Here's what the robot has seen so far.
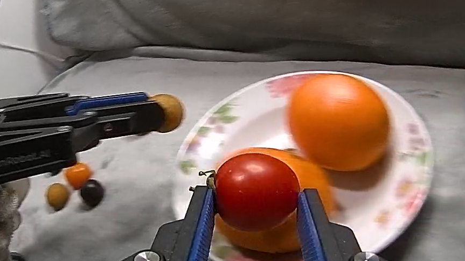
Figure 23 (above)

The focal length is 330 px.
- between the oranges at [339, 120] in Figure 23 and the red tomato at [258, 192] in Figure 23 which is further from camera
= oranges
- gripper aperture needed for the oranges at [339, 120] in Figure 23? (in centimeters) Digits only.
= 7.0
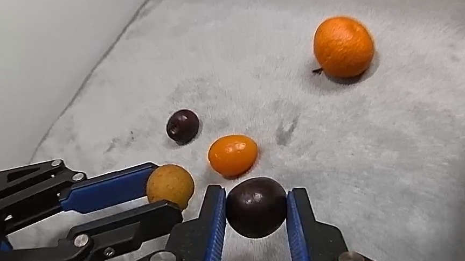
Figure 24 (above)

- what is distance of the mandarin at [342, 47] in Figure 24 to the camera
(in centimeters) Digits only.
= 17.9
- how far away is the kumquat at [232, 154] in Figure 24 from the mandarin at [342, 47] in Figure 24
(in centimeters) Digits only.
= 8.7
